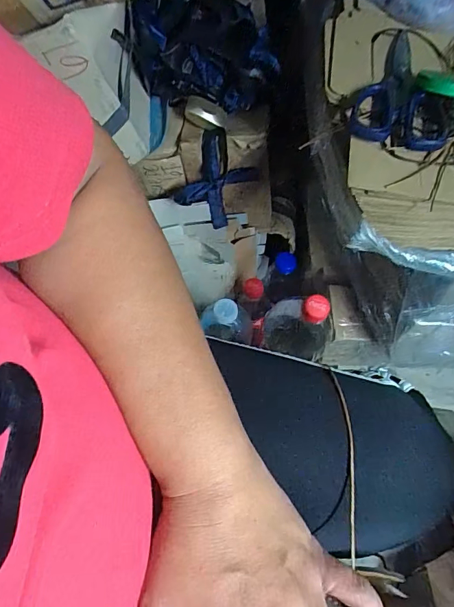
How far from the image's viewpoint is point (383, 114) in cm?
37.7

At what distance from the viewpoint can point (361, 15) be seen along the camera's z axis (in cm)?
45.3

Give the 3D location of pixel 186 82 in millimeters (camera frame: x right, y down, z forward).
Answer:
(-50, -272, 513)

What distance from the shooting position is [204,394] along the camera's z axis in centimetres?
23.1

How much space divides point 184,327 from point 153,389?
0.132 feet

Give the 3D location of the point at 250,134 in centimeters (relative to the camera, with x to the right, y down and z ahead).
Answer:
(2.8, -19.9, 49.4)

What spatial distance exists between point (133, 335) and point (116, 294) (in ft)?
0.079

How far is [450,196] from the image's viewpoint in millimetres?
347

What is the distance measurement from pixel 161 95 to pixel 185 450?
484mm

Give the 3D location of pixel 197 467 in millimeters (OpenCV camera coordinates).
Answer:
(-16, 87, 221)

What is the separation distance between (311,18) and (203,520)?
569 millimetres

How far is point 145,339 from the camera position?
0.226m

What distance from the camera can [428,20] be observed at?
429 millimetres

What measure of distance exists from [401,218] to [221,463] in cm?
25.8

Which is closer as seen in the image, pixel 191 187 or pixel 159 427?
pixel 159 427

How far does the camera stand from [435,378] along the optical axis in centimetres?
73.9

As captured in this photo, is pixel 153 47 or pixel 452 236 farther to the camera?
pixel 153 47

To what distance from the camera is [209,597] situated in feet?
0.664

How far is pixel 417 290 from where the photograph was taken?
0.392 meters

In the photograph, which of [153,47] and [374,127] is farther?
[153,47]

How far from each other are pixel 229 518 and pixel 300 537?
46 millimetres

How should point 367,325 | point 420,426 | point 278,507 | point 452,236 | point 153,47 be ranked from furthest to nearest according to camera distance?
point 367,325 > point 153,47 > point 452,236 > point 420,426 > point 278,507

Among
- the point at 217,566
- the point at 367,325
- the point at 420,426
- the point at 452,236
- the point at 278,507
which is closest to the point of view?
the point at 217,566
